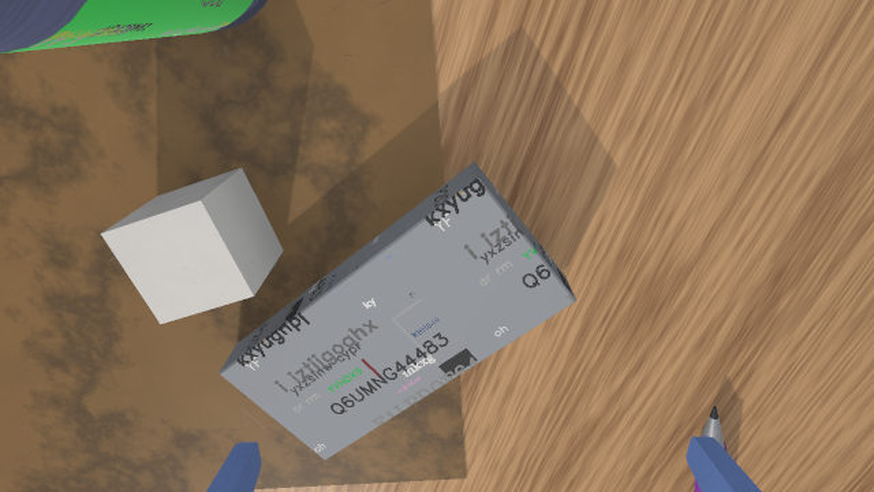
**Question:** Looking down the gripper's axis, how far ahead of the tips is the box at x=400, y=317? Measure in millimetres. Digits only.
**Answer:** 93

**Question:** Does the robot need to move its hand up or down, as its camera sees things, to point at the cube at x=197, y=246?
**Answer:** up

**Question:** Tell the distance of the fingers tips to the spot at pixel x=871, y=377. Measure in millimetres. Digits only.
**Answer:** 246

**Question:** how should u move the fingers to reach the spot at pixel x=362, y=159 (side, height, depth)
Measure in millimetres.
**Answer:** 36 left, 36 up and 116 forward

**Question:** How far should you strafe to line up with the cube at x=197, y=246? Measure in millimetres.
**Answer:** 91 left

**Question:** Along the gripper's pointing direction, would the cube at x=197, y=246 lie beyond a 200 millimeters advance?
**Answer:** no

